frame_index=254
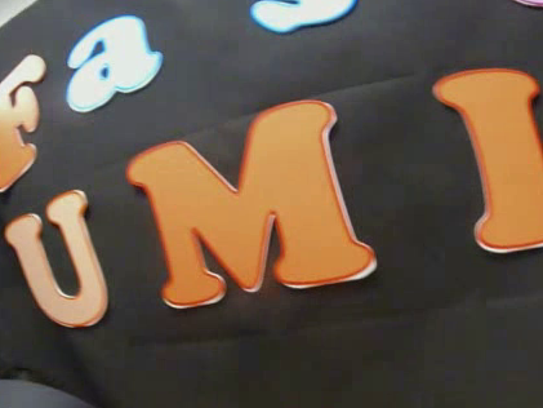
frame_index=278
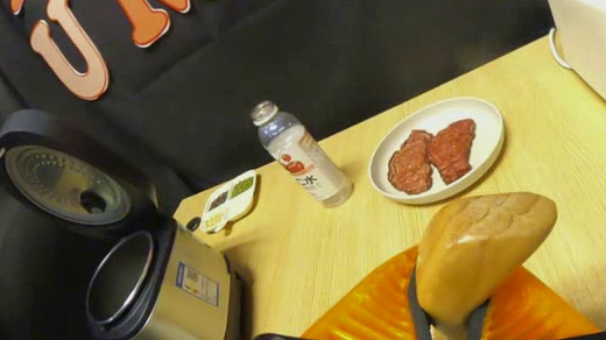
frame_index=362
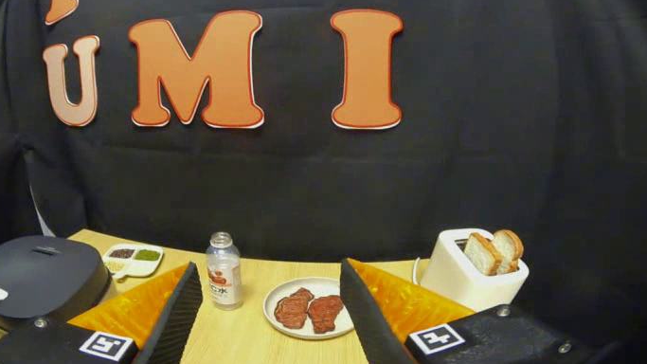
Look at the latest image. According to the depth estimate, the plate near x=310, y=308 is 0.55 metres from the camera.
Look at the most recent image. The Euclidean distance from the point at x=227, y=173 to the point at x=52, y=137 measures 0.62 metres.
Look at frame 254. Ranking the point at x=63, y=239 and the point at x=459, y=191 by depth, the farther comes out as the point at x=63, y=239.
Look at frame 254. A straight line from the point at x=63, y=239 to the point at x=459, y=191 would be 0.71 metres long.
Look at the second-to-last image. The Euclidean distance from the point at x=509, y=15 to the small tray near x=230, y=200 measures 0.68 metres.
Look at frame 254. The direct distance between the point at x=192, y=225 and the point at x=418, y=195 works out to 0.35 metres.
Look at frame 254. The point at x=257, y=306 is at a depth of 0.63 metres.
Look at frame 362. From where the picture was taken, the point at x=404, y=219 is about 0.74 metres away.
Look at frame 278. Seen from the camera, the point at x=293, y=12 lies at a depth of 0.61 metres.
